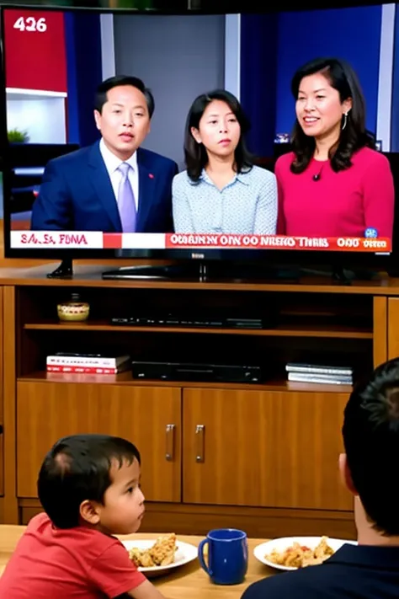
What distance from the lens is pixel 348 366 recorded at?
3.69 meters

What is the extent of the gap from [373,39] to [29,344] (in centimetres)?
158

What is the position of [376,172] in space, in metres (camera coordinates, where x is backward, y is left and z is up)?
(-3.62, -0.59, 0.43)

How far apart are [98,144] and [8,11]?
56cm

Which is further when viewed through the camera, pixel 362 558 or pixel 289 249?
pixel 289 249

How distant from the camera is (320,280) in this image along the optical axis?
147 inches

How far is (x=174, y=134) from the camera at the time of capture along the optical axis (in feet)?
12.3

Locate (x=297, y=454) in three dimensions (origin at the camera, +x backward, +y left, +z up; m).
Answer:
(-3.56, -0.32, -0.51)

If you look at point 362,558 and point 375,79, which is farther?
point 375,79

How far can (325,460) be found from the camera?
3.55 m

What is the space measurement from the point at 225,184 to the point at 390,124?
23.3 inches

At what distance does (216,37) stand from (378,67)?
568mm

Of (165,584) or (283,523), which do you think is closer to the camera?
(165,584)

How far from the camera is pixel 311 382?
363 centimetres

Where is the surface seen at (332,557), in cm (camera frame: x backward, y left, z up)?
(-127, -16, -30)

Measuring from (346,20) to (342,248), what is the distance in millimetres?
766

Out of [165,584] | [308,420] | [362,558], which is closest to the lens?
[362,558]

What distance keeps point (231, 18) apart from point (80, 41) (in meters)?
0.53

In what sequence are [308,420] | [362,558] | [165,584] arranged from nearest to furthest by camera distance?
[362,558], [165,584], [308,420]

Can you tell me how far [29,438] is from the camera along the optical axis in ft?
12.2

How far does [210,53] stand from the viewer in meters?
3.75

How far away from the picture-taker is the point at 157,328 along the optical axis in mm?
3660

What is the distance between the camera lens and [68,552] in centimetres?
194
